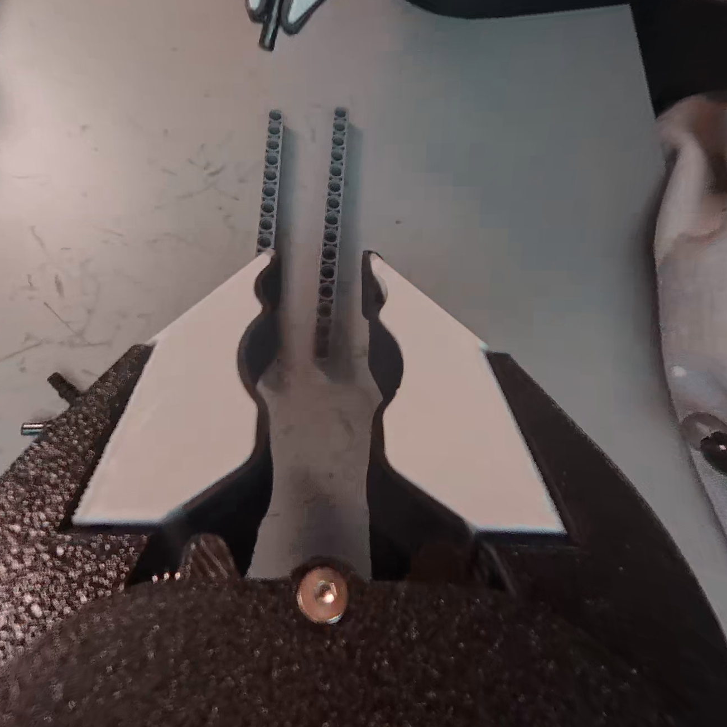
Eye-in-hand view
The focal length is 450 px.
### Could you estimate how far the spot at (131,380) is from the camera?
8.4 centimeters

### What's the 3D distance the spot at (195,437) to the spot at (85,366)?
11.6 centimeters

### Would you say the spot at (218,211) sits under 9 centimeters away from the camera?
nope

